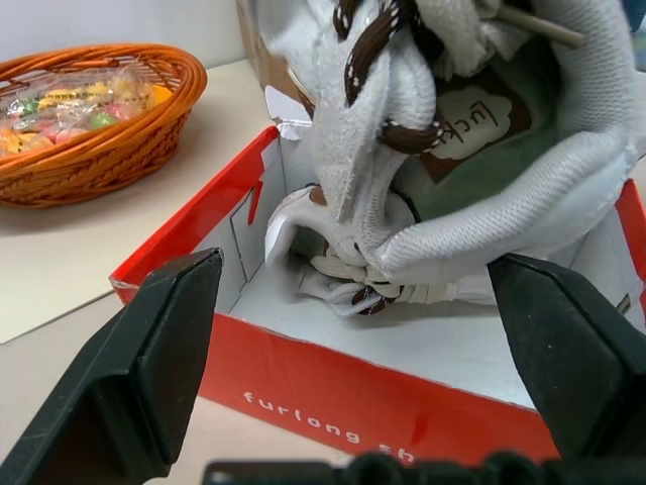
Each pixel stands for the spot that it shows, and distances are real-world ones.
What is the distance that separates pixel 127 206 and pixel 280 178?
0.483 ft

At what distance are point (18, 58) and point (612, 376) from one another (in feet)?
1.994

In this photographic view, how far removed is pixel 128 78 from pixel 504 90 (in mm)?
426

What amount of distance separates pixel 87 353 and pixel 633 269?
0.196 metres

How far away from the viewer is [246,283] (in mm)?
254

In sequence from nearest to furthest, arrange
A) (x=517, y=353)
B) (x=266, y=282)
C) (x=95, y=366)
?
(x=95, y=366), (x=517, y=353), (x=266, y=282)

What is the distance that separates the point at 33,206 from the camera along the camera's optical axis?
12.94 inches

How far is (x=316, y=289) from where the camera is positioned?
23.6cm

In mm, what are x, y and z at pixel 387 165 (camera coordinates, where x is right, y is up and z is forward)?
(15, 18, 92)

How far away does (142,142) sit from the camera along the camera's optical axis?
327 millimetres

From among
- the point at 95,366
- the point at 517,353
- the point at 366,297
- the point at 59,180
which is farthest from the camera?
the point at 59,180

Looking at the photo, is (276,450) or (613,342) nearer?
(613,342)

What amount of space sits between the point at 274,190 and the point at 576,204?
0.674 feet

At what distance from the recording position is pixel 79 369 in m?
0.060

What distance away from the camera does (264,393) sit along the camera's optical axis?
176 millimetres

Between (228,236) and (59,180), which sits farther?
(59,180)

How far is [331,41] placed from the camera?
0.096 m

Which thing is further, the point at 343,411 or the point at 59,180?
the point at 59,180

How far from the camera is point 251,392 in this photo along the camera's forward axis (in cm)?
18.0

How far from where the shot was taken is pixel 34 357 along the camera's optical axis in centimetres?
22.2

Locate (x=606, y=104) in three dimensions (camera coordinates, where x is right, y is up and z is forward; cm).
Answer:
(5.7, 2.8, 7.8)

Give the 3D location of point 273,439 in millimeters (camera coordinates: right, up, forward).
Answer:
(-23, -91, 183)
